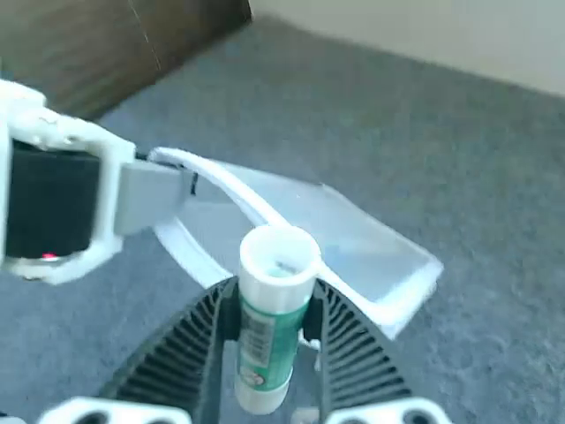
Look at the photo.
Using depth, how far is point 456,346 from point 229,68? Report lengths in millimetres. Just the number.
516
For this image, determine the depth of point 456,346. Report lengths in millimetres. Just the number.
283
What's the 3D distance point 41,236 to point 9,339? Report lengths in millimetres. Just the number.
337
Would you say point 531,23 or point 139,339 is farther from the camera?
point 531,23
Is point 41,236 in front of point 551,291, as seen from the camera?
Yes.
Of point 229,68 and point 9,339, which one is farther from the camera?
point 229,68
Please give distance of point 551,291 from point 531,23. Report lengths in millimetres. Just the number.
292
